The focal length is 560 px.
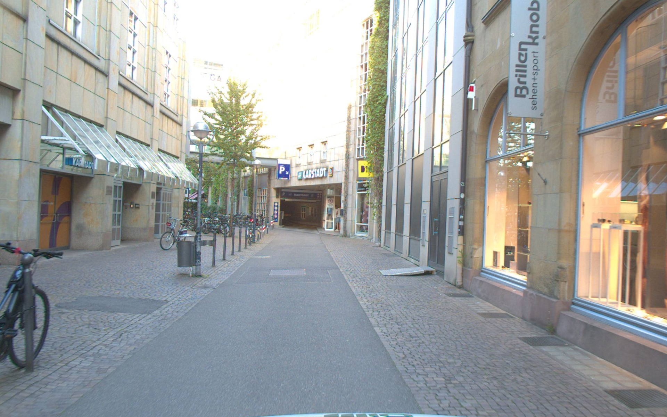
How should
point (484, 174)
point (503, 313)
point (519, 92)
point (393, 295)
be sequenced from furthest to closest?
point (484, 174) > point (393, 295) > point (503, 313) > point (519, 92)

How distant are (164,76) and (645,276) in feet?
77.7

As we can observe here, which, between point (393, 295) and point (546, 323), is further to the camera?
point (393, 295)

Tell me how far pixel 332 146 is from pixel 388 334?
30.6 metres

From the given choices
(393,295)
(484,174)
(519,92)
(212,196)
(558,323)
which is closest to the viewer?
(558,323)

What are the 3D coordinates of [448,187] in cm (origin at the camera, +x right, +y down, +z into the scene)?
(248, -38, 1271)

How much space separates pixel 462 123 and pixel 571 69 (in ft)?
15.1

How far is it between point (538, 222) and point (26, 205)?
11.5 m

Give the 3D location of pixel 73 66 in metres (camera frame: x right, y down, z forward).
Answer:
(-7.43, -3.70, 15.73)

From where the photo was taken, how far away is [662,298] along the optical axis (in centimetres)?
672

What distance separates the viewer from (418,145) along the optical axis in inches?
660

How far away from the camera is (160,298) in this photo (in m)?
9.94

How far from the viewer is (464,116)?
11.7 meters

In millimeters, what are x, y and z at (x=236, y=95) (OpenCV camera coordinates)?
(-5684, -5819, 31215)

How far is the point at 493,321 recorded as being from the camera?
8.04 meters

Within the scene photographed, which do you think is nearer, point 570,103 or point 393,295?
point 570,103

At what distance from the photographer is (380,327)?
294 inches

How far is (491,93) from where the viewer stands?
1044 cm

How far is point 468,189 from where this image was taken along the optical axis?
11730mm

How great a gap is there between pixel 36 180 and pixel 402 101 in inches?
491

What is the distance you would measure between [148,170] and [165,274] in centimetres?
756

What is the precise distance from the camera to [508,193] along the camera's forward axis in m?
11.5

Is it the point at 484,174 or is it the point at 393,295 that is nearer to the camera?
the point at 393,295
